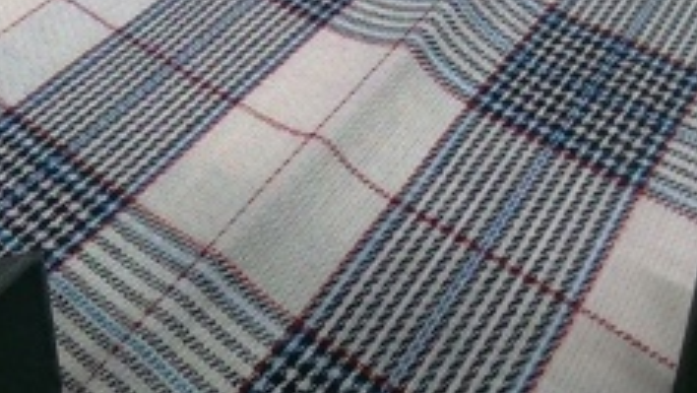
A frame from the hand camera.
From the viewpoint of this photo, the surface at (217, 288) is 0.101 m away.
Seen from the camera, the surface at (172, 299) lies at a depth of 0.099 m.
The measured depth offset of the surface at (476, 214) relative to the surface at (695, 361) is 0.031 m.
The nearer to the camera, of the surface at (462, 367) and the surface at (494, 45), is the surface at (462, 367).
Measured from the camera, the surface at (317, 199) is 0.112 m away.
